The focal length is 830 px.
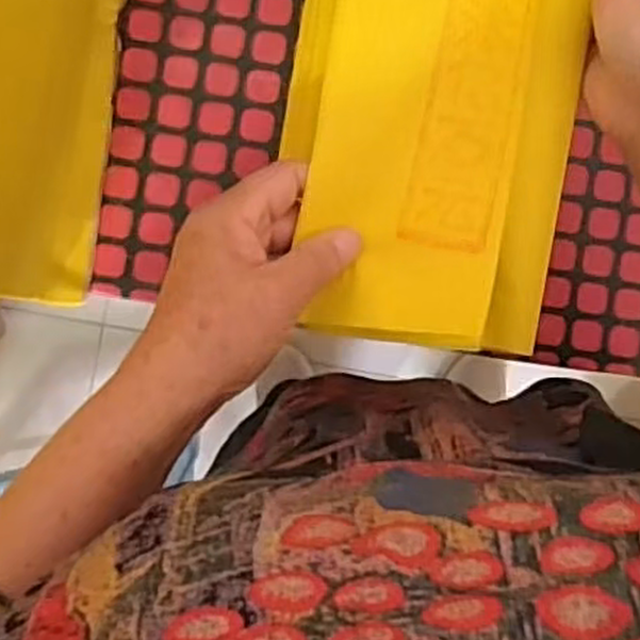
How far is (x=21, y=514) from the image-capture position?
0.326 metres

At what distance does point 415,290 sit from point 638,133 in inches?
4.75

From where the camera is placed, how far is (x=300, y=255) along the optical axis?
14.26 inches

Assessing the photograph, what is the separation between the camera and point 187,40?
0.518m

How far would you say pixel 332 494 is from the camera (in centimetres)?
27.4

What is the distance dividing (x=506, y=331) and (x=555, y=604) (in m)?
0.184

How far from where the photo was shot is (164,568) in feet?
0.818

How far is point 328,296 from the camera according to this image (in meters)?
0.384

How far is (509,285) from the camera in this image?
15.36 inches

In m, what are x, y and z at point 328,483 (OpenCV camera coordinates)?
(0.003, 0.055, 0.285)

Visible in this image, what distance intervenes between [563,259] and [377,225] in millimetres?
198

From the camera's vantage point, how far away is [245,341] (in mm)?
341

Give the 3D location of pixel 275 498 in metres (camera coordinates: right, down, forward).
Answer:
(-0.014, 0.057, 0.271)

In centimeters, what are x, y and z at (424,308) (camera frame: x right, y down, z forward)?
(4.8, -0.6, 37.8)

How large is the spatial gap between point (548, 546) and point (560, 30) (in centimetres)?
25.0

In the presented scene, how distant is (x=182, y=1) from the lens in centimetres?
51.6
